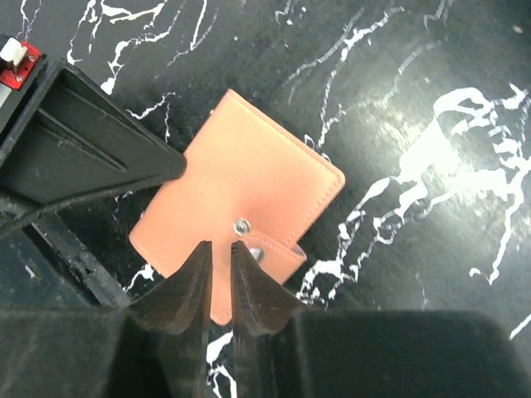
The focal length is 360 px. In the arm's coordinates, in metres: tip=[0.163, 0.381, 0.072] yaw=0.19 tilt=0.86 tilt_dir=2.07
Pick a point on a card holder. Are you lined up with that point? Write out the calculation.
Card holder: pixel (259, 182)
Going straight down, the gripper lands at: (245, 234)
Error right in the picture ≈ 0.007 m
Error up in the picture ≈ 0.027 m
Picture right, in the arm's axes = (cos(yaw), sin(yaw)) = (cos(0.19), sin(0.19)) = (0.982, 0.189)
Picture up, in the arm's axes = (-sin(yaw), cos(yaw)) = (-0.189, 0.982)
Move = error right × picture right + error up × picture up = 0.007 × (0.982, 0.189) + 0.027 × (-0.189, 0.982) = (0.002, 0.028) m
Target = tip + move = (0.163, 0.381) + (0.002, 0.028) = (0.165, 0.409) m
Distance to move = √(0.002² + 0.028²) = 0.028 m
Lined up (within 0.02 m)? 0.028 ≥ 0.02, so no
